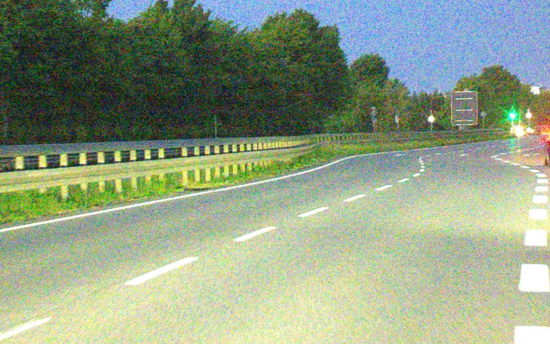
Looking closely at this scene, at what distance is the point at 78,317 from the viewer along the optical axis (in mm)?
13753

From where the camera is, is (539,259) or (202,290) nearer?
(202,290)

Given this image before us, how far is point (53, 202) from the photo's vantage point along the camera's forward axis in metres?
29.7

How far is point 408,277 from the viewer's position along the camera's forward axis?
17.3 metres

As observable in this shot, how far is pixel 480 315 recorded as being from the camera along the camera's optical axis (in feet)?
45.8

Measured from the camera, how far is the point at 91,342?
39.7ft

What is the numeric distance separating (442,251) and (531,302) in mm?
5696

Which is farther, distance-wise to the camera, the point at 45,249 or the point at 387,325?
the point at 45,249

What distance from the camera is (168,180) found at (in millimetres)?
38003

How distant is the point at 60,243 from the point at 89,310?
7.68 metres

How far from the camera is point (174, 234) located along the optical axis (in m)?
23.3

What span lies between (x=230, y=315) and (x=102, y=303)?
1.40 meters

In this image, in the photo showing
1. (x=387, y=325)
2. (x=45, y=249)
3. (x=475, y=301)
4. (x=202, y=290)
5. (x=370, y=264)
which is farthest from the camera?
(x=45, y=249)

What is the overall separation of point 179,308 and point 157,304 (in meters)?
0.40

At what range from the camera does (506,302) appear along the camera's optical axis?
15.0 m

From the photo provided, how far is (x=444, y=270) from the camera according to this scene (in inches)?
706

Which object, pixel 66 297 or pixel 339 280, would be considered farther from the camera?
pixel 339 280

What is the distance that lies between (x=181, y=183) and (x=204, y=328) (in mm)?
24680

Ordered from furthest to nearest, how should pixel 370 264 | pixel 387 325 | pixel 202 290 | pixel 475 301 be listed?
pixel 370 264 → pixel 202 290 → pixel 475 301 → pixel 387 325

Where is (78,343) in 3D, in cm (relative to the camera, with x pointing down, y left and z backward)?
(114, 132, -1206)

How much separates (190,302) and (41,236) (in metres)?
8.30

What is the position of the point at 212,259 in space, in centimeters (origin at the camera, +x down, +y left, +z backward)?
(94, 68, -1935)

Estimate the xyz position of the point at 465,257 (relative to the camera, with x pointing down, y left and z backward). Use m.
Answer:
(0.93, -2.09, -19.52)
